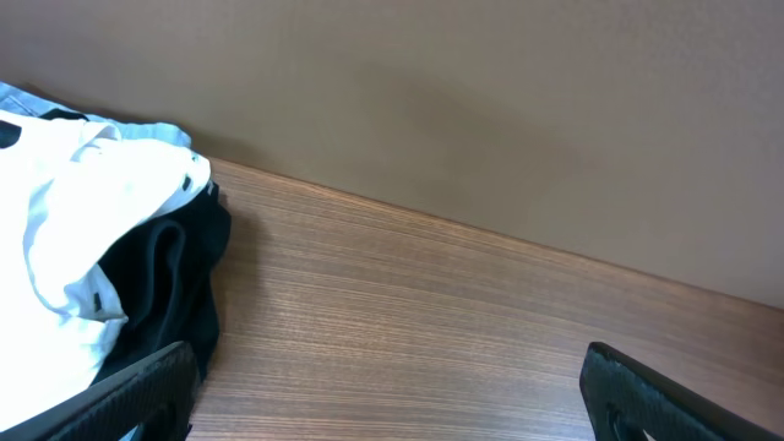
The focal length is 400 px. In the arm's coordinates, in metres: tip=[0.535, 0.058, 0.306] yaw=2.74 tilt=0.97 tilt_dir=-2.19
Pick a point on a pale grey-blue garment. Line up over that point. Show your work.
Pale grey-blue garment: at (31, 102)
Where the gripper would land: (285, 408)
Error right in the image ≈ -0.256 m
Error up in the image ≈ 0.237 m
Image right, in the arm's axes = (cos(yaw), sin(yaw)) = (cos(2.74), sin(2.74)) = (-0.920, 0.391)
Image up, in the arm's axes = (-sin(yaw), cos(yaw)) = (-0.391, -0.920)
Move = error right × image right + error up × image up = -0.256 × (-0.920, 0.391) + 0.237 × (-0.391, -0.920) = (0.143, -0.318) m
Goal = tip + move = (0.535, 0.058) + (0.143, -0.318) = (0.678, -0.260) m
Length of the move = √(0.143² + (-0.318)²) = 0.349 m
Already lined up (within 0.02 m)? 0.349 ≥ 0.02, so no
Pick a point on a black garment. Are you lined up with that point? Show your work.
Black garment: at (156, 263)
Where the gripper would land: (285, 408)
Error right in the image ≈ -0.105 m
Error up in the image ≈ 0.080 m
Image right, in the arm's axes = (cos(yaw), sin(yaw)) = (cos(2.74), sin(2.74)) = (-0.920, 0.391)
Image up, in the arm's axes = (-sin(yaw), cos(yaw)) = (-0.391, -0.920)
Move = error right × image right + error up × image up = -0.105 × (-0.920, 0.391) + 0.080 × (-0.391, -0.920) = (0.065, -0.115) m
Goal = tip + move = (0.535, 0.058) + (0.065, -0.115) = (0.600, -0.057) m
Length of the move = √(0.065² + (-0.115)²) = 0.132 m
Lined up (within 0.02 m)? 0.132 ≥ 0.02, so no
